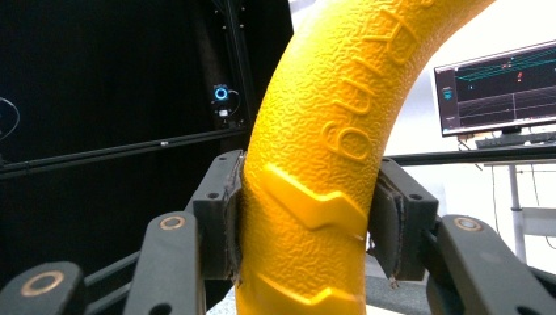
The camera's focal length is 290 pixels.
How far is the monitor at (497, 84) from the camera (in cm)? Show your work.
Physical size ~ 35.1 cm
Endpoints: (492, 55), (506, 130)
Apparent size = sqrt((506 - 492)**2 + (130 - 55)**2) = 76 px
Distance from the camera = focal length * physical size / apparent size = 290 * 35.1 / 76 = 133.9 cm
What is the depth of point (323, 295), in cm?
7.2
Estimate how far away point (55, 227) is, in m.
0.939
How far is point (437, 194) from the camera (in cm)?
150.0
